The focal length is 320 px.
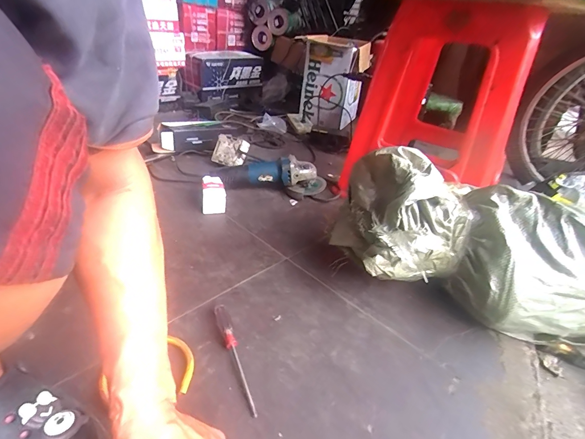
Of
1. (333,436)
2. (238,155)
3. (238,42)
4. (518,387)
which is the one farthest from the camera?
(238,42)

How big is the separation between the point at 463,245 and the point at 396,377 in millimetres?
230

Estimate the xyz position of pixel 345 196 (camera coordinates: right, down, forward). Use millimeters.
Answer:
(148, -64, 907)

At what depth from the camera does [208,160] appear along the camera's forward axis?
1005 millimetres

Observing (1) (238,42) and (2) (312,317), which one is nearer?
(2) (312,317)

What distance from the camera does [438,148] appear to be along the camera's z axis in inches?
41.07

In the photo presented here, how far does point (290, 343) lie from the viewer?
467mm

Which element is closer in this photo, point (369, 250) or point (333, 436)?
point (333, 436)

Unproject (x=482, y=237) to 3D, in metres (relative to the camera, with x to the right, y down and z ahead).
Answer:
(0.291, 0.028, 0.495)

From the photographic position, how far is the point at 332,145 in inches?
48.48

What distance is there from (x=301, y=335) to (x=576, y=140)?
1.001 metres

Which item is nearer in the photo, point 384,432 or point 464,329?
point 384,432

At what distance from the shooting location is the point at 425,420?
387 millimetres

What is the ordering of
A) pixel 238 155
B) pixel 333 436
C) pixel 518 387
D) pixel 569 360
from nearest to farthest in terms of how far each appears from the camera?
pixel 333 436
pixel 518 387
pixel 569 360
pixel 238 155

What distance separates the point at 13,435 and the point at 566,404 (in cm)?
68.8

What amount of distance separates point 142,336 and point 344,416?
0.259 meters

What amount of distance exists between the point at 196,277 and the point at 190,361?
17.9 centimetres

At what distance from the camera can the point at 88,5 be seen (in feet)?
0.485

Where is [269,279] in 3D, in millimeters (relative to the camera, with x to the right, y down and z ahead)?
(-42, 108, 577)

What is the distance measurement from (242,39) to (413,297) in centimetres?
201.6

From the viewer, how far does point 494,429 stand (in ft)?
1.271

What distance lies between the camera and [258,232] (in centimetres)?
72.0

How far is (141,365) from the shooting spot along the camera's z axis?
0.267m
